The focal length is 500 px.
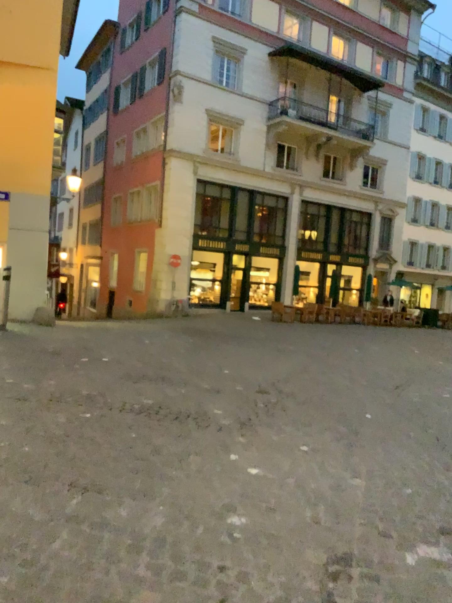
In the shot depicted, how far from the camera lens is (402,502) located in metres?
3.04

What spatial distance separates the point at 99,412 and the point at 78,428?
48cm

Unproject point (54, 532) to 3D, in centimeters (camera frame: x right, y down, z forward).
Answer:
(-82, 114, 242)

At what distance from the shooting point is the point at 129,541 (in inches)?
94.4

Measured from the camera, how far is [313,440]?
13.5 feet

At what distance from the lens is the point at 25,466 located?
3.13m

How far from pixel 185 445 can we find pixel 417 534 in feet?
5.64

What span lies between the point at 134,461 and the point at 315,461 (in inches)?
51.0

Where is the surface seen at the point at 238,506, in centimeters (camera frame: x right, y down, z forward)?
(7, 120, 285)

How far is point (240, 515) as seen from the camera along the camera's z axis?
2742mm

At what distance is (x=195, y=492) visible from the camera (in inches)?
117

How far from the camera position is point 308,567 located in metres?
2.31

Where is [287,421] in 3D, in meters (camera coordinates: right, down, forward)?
(0.56, 1.15, 4.55)

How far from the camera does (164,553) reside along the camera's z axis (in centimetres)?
233

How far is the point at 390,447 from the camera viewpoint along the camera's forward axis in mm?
4012
